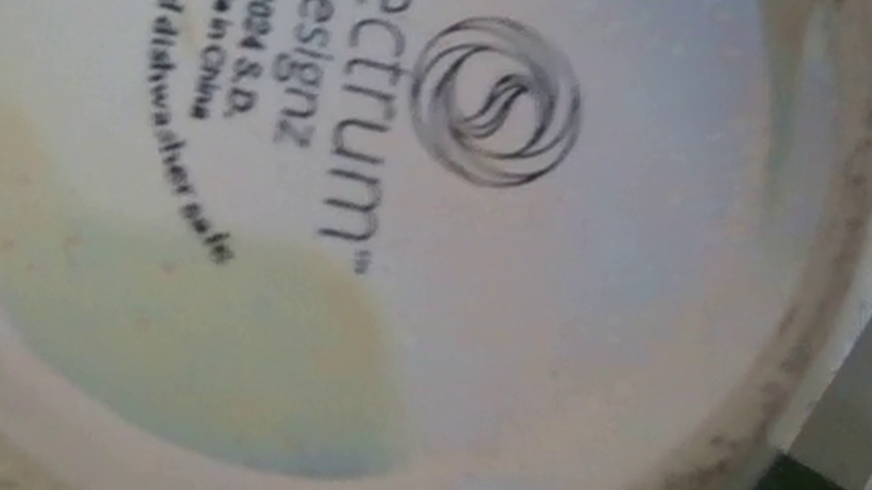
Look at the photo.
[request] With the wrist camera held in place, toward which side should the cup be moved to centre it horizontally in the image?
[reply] Right
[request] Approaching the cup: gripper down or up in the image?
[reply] Up
